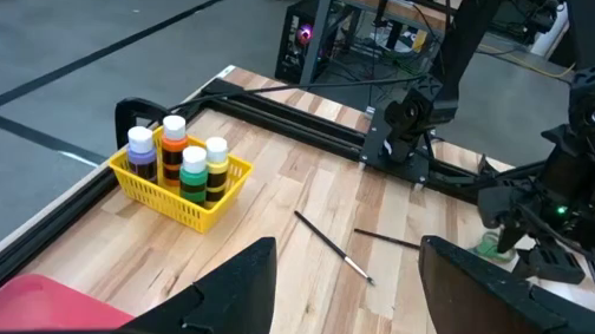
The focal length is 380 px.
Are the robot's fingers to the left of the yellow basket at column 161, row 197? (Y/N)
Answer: N
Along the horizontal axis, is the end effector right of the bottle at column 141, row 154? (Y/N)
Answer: Y
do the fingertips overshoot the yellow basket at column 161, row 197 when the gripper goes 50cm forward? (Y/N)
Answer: Y
